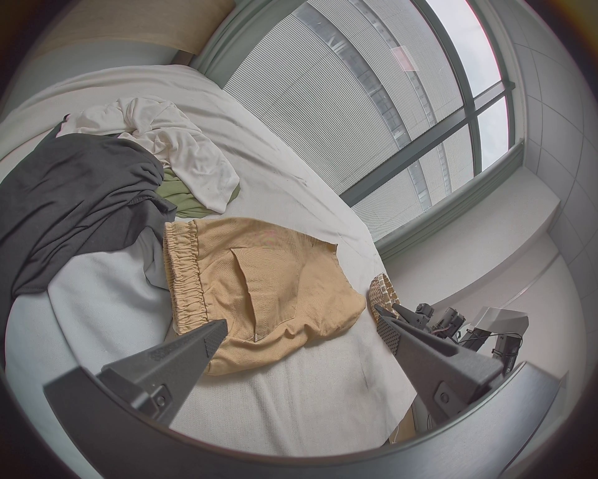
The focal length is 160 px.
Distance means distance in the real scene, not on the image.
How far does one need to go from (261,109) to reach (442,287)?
2.423 m

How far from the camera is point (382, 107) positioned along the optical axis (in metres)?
0.912

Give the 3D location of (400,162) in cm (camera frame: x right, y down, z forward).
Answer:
(86.5, -65.5, 115.1)

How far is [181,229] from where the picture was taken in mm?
140

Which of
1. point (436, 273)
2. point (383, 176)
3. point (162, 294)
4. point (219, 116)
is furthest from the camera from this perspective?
point (436, 273)

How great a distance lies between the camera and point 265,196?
0.418 m

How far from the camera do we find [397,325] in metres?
0.077

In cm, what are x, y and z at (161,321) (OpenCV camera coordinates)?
(-14.4, 8.5, 12.5)

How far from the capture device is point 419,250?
1722 mm

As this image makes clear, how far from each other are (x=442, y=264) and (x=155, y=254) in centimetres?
229.6

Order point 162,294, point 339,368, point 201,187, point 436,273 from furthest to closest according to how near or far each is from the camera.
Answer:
point 436,273 → point 339,368 → point 201,187 → point 162,294

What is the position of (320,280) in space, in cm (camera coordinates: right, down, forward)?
(5.6, 10.2, 39.3)

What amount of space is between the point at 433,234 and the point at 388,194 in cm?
92.5

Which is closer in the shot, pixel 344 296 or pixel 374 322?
pixel 344 296

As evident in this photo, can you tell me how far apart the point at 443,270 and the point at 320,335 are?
203.7cm

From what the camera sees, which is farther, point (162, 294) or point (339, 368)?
point (339, 368)

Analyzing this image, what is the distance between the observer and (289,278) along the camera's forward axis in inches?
10.27

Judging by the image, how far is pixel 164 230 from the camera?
0.135m

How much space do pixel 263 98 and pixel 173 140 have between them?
3.266 feet

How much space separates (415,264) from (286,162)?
192.5 cm

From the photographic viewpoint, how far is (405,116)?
0.949 meters

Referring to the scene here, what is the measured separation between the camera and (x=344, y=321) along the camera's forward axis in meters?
0.327

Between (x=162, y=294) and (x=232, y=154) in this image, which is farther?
(x=232, y=154)
